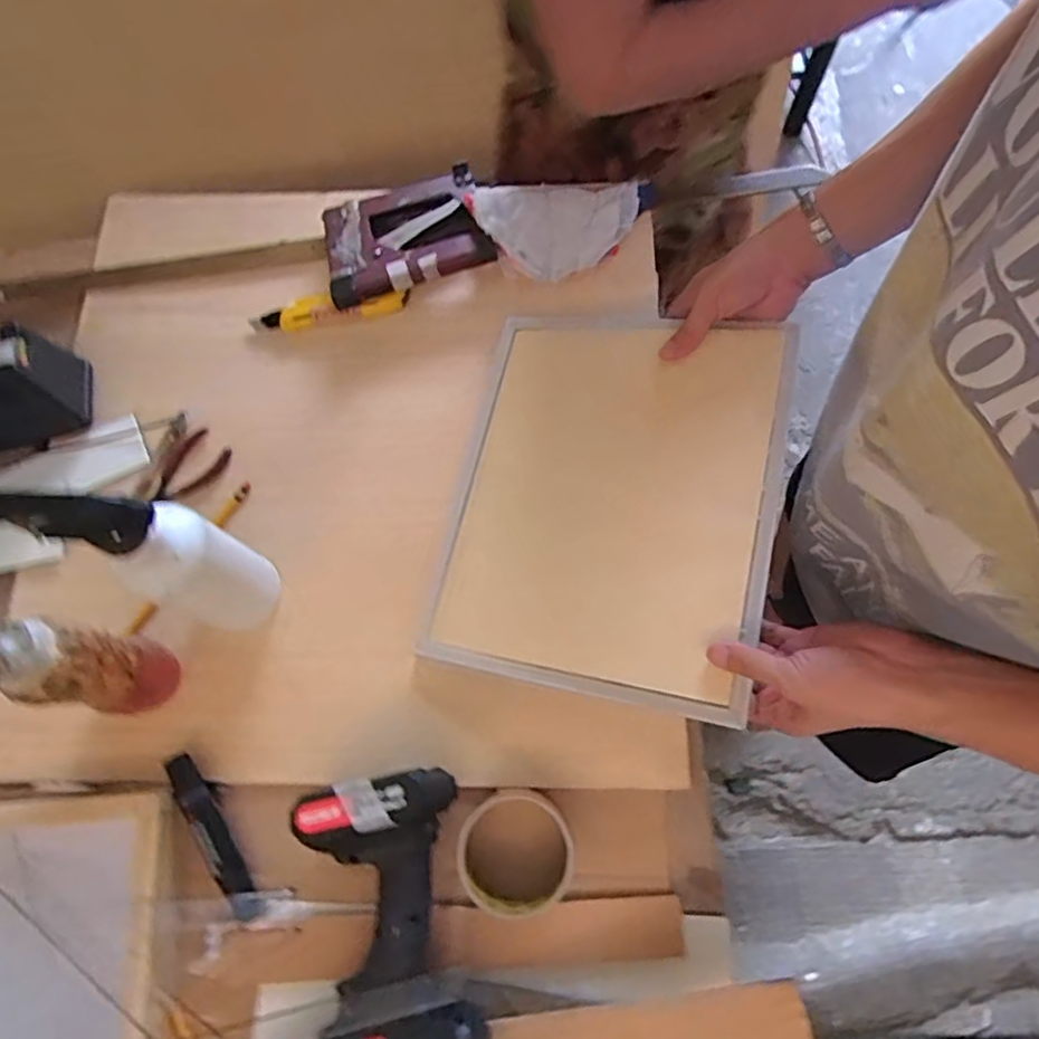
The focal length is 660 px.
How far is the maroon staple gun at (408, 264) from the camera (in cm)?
66.7
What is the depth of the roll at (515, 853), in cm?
49.6
